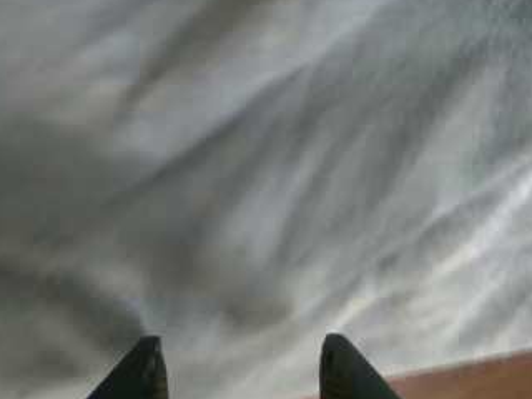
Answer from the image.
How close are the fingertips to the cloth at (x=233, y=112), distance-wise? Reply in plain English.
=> approx 0.045 m
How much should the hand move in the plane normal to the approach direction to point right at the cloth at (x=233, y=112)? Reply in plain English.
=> You'd move 0.002 m left and 0.038 m up.
